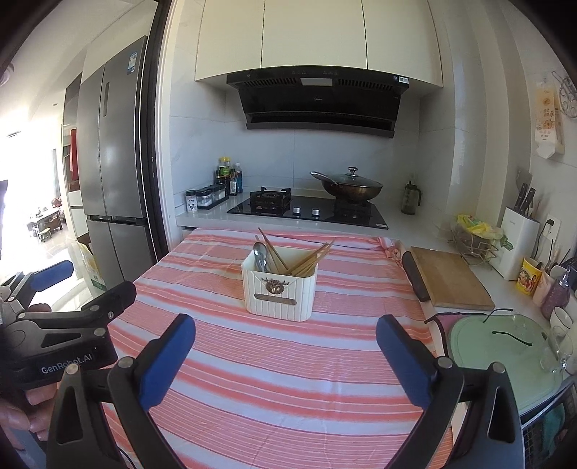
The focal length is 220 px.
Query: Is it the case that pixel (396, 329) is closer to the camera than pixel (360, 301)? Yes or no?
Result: yes
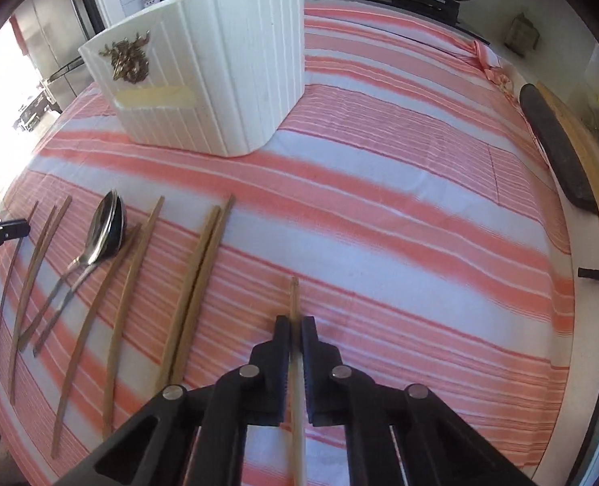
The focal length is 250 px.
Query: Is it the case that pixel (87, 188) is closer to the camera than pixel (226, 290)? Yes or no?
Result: no
